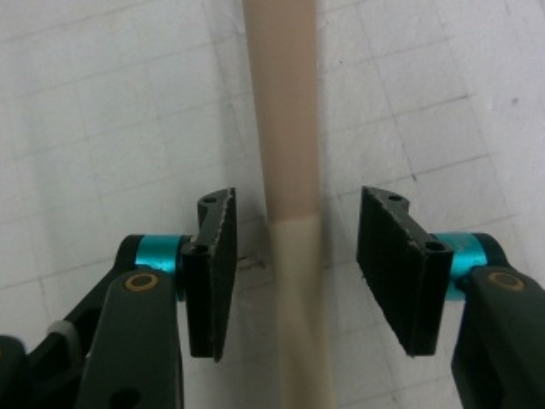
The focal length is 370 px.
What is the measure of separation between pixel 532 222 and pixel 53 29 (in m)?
0.160

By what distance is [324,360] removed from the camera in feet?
0.318

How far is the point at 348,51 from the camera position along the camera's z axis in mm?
116

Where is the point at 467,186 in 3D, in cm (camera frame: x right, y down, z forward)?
(5.8, -0.5, 11.1)

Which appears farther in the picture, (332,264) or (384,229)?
(332,264)

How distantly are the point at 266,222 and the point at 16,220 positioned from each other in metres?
0.077

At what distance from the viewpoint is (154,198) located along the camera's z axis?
0.364 feet

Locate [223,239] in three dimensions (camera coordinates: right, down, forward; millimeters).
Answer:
(-10, 7, 75)

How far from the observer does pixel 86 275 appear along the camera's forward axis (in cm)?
10.8

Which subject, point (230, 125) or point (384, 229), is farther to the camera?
point (230, 125)

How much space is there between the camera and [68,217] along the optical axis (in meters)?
0.110

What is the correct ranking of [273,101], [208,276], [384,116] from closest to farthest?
[208,276], [273,101], [384,116]

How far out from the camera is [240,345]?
0.348 ft

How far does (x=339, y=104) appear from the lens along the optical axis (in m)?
0.114

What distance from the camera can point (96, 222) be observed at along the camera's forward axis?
4.33 inches

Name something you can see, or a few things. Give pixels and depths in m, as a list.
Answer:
- wooden handle (285, 128): 0.093 m

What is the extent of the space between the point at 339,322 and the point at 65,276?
0.082 m

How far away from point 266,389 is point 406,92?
0.097 metres
